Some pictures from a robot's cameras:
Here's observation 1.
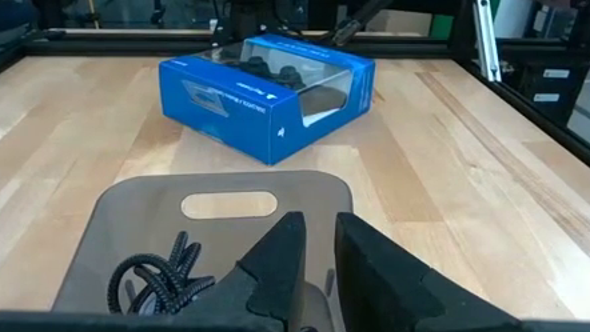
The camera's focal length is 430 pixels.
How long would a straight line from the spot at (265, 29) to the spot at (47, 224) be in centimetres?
46.3 cm.
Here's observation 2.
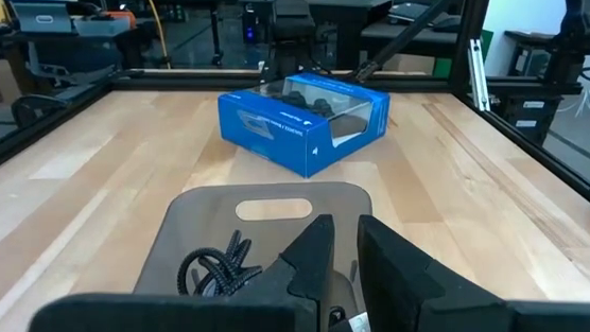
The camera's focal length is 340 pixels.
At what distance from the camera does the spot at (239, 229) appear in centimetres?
27.5 cm.
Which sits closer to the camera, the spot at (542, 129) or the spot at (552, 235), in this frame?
The spot at (552, 235).
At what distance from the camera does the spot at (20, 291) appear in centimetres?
27.6 cm.
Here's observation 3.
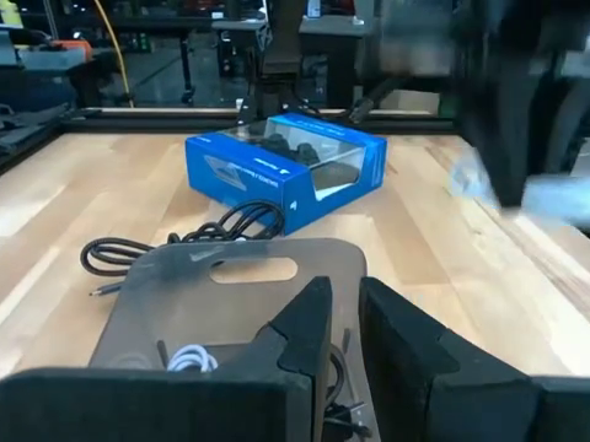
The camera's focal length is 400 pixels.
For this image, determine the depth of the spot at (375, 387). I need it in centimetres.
8.5 cm.
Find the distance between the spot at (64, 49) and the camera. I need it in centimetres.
183.5 cm.
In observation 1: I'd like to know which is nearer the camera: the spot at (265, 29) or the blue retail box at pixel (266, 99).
The blue retail box at pixel (266, 99).
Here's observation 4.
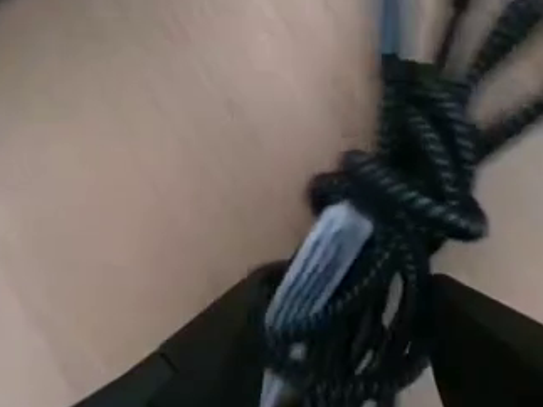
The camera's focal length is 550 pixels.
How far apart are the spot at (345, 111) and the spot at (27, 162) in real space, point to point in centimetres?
7.8 cm.
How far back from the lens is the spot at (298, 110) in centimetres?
12.7 cm.
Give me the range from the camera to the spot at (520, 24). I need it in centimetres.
11.6 cm.
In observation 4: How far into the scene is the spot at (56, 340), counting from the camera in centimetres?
13.9 cm.
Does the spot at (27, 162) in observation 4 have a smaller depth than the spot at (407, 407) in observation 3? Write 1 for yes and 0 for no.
0
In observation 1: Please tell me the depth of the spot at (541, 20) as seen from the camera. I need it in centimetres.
308.0 cm.
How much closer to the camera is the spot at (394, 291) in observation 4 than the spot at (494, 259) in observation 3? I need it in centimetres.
28.2 cm.
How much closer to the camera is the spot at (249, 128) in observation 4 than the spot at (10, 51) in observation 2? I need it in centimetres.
264.4 cm.
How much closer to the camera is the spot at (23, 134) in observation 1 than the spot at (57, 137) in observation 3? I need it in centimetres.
23.5 cm.
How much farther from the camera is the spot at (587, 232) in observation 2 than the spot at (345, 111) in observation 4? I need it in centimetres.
20.4 cm.
